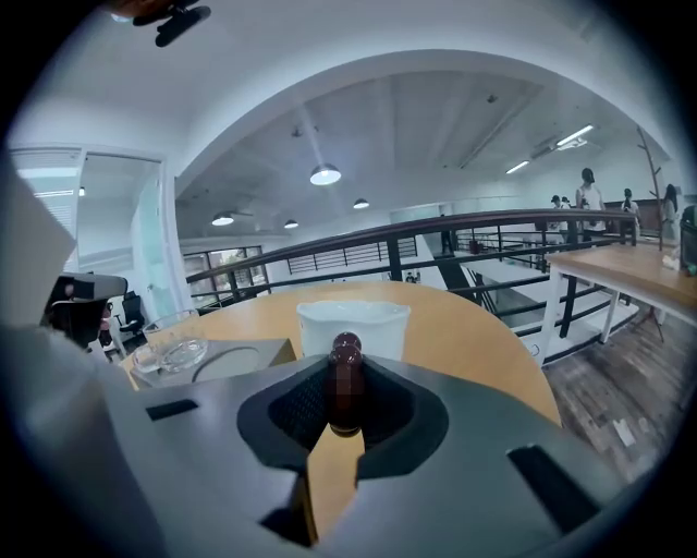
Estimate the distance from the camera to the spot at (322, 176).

2.33 m.

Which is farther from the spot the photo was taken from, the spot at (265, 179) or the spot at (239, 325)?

It would be the spot at (265, 179).

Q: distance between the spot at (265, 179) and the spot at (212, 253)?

About 3.05 m.

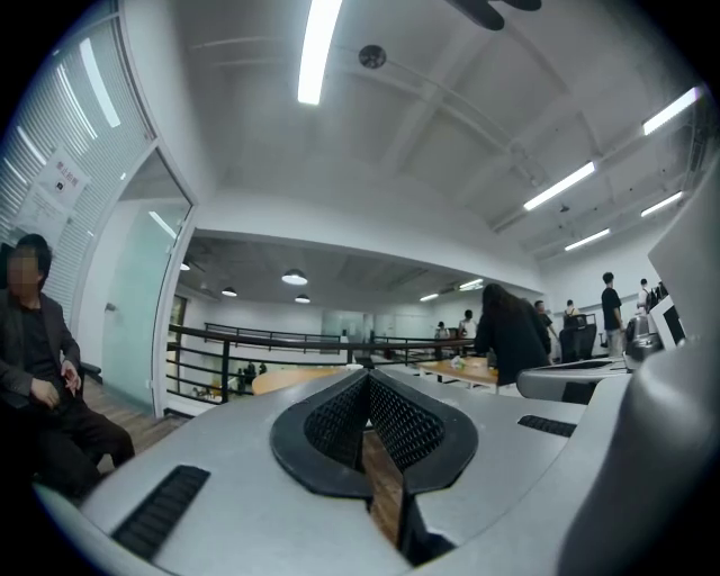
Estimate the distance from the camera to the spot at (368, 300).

7.04 m.

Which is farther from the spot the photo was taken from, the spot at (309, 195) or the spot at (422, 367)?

It would be the spot at (309, 195).

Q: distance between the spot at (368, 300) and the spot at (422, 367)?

About 5.31 m.

